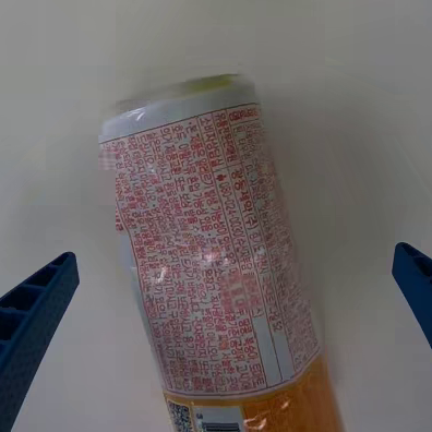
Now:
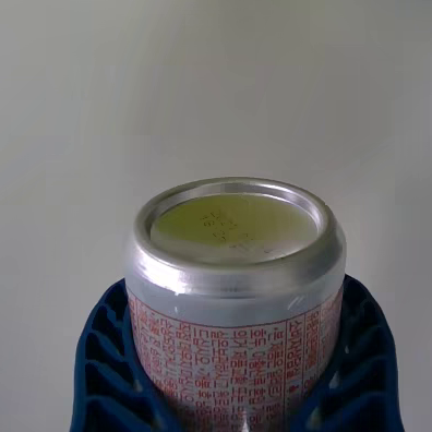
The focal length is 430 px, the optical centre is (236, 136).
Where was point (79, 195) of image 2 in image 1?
[52, 178]
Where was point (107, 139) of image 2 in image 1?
[89, 108]
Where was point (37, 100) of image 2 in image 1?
[4, 60]
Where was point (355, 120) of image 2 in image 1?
[393, 92]
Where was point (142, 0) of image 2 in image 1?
out of view
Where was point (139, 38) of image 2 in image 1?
out of view
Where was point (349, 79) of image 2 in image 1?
[386, 41]
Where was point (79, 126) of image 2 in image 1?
[54, 92]
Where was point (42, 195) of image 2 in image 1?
[6, 177]
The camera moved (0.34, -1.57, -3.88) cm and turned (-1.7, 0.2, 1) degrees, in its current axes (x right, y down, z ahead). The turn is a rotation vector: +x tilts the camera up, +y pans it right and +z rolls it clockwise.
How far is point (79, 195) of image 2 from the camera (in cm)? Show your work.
Same point in image 1: (52, 178)
Lens distortion: small
With the camera's turn undone = (52, 178) rotated by (1.7, -0.2, -1) degrees = (51, 168)
Disparity in x = 51 - 79 = -28 px
Pixels from centre = 51 - 236 = -185 px
Depth = (focal length * move right - pixels from centre * move ahead) / disparity = (430 * 0.34 - (-185) * (-3.88)) / (-28) = (146.2 - 717.8) / (-28) = -571.6 / (-28) = 20.4 cm
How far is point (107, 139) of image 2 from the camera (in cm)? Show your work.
Same point in image 1: (89, 108)
Lens distortion: small
With the camera's turn undone = (89, 108) rotated by (1.7, -0.2, -1) degrees = (86, 98)
Disparity in y = 98 - 139 = -41 px
Pixels from centre = 98 - 136 = -38 px
Depth = (focal length * move down - pixels from centre * move ahead) / disparity = (430 * (-1.57) - (-38) * (-3.88)) / (-41) = (-675.1 - 147.44) / (-41) = -822.54 / (-41) = 20.1 cm
